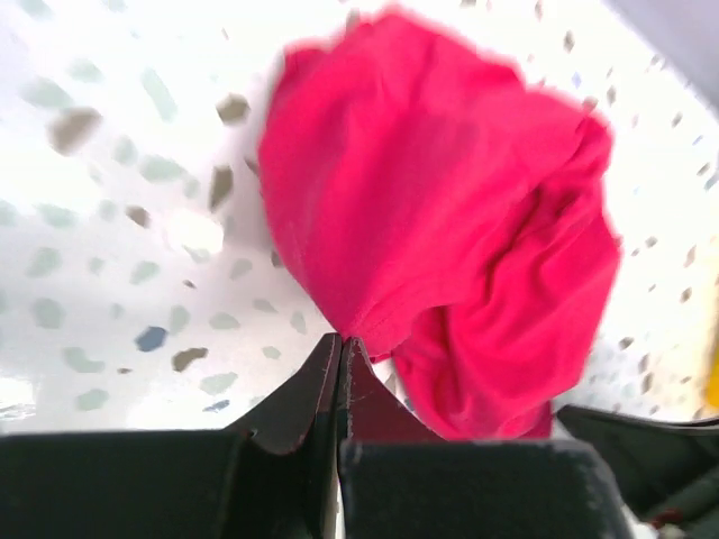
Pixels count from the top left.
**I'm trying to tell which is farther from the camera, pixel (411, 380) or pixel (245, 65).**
Pixel (411, 380).

